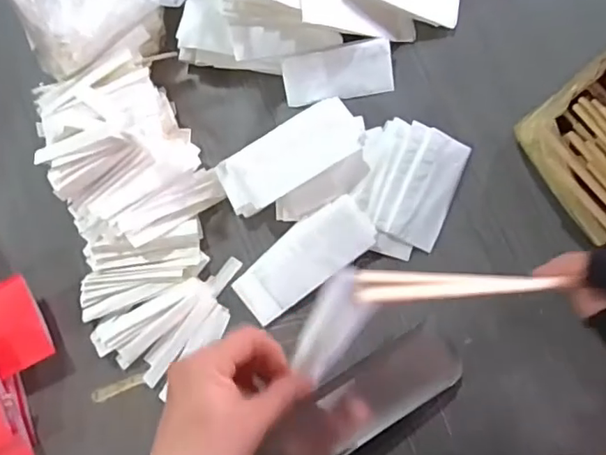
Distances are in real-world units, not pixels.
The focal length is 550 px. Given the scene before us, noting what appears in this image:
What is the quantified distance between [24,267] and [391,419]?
345 millimetres

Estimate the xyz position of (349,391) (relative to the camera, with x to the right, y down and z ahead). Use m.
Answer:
(0.038, 0.134, 0.446)

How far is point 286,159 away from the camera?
18.25 inches

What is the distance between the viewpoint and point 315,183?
0.484 metres

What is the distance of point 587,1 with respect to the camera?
46.7 cm

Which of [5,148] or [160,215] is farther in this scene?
[5,148]

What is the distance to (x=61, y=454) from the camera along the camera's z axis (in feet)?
1.549

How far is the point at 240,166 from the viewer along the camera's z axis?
45.9 centimetres

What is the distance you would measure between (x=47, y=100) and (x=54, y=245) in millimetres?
127

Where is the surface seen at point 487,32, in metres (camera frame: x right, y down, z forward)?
(0.165, -0.174, 0.485)

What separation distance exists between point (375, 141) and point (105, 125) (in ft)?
0.742

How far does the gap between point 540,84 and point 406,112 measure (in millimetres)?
114

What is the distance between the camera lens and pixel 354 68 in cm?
48.0

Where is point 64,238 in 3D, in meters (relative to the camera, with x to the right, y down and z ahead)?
(-0.213, 0.010, 0.489)

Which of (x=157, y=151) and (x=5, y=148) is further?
(x=5, y=148)

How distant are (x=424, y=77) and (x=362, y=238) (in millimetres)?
158

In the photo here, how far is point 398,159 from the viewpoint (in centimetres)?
46.6

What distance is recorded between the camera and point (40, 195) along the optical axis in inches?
19.57

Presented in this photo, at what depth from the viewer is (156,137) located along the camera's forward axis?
452mm

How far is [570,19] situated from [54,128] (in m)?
0.443

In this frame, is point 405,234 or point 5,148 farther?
point 5,148
